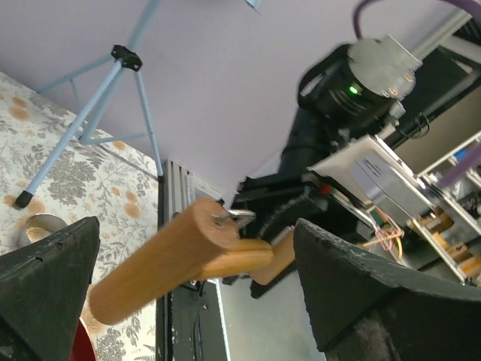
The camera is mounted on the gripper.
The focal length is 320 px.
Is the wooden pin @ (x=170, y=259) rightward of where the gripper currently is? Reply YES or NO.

NO.

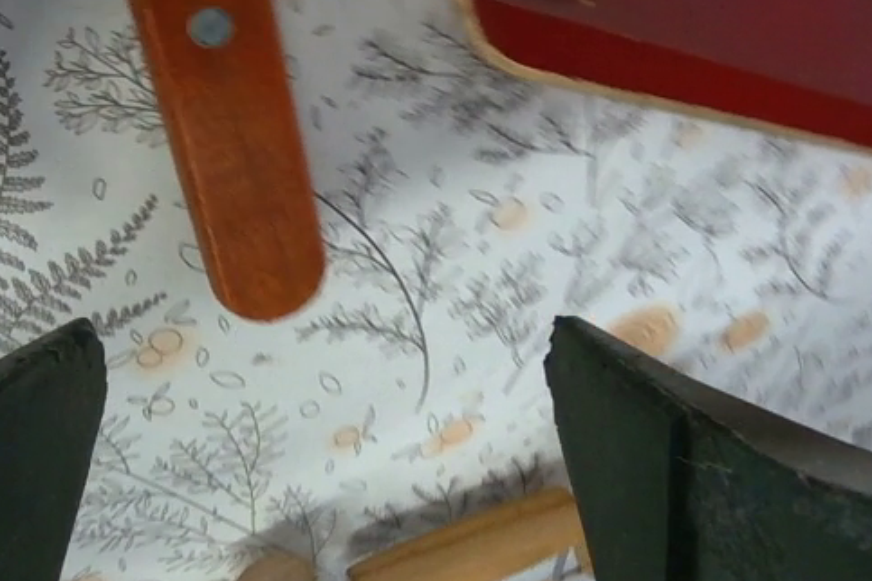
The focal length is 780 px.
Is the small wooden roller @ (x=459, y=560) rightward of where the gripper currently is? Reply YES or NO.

YES.

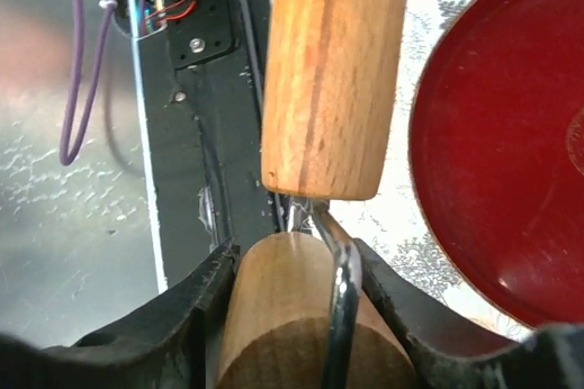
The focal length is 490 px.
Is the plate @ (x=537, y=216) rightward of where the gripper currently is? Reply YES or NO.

YES.

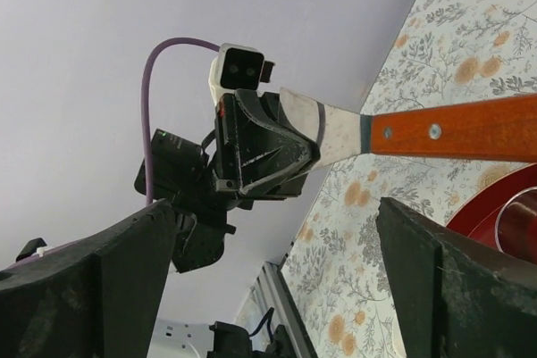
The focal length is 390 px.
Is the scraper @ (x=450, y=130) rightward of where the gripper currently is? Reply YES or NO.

YES.

